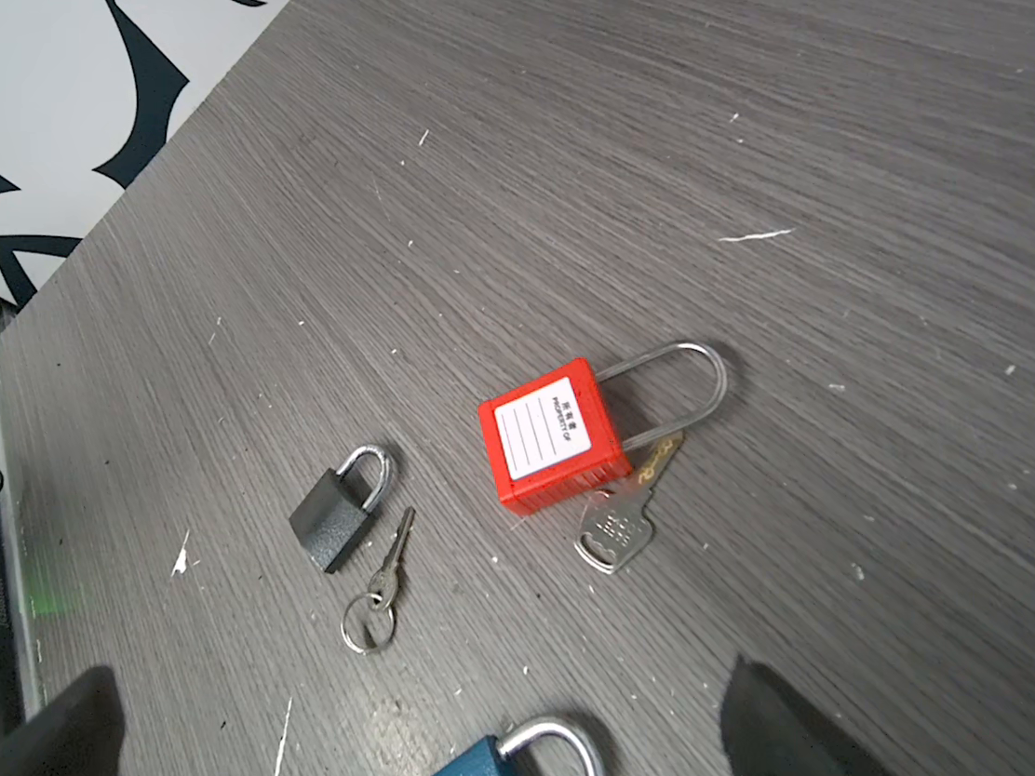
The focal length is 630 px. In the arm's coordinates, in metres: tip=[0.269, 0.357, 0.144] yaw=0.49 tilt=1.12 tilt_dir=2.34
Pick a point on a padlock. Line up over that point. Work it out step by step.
Padlock: at (545, 423)
Where the gripper would land: (634, 733)
Gap right in the picture ≈ -0.009 m
Gap up in the picture ≈ 0.089 m
Picture right, in the arm's axes = (cos(yaw), sin(yaw)) = (cos(0.49), sin(0.49)) = (0.882, 0.471)
Picture up, in the arm's axes = (-sin(yaw), cos(yaw)) = (-0.471, 0.882)
Move = gap right * picture right + gap up * picture up = -0.009 * (0.882, 0.471) + 0.089 * (-0.471, 0.882) = (-0.050, 0.074) m
New position = tip + move = (0.269, 0.357) + (-0.050, 0.074) = (0.219, 0.431) m
Length of the move = sqrt((-0.050)^2 + 0.074^2) = 0.089 m
Lined up already (within 0.02 m)? 0.089 >= 0.02, so no
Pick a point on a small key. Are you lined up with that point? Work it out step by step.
Small key: at (613, 525)
Where the gripper would land: (634, 733)
Gap right in the picture ≈ 0.005 m, ignoring height (the point only appears left of the landing spot because of the viewpoint)
Gap up in the picture ≈ 0.058 m
Picture right, in the arm's axes = (cos(yaw), sin(yaw)) = (cos(0.49), sin(0.49)) = (0.882, 0.471)
Picture up, in the arm's axes = (-sin(yaw), cos(yaw)) = (-0.471, 0.882)
Move = gap right * picture right + gap up * picture up = 0.005 * (0.882, 0.471) + 0.058 * (-0.471, 0.882) = (-0.023, 0.054) m
New position = tip + move = (0.269, 0.357) + (-0.023, 0.054) = (0.246, 0.411) m
Length of the move = sqrt((-0.023)^2 + 0.054^2) = 0.059 m
Lined up (within 0.02 m)? 0.059 >= 0.02, so no
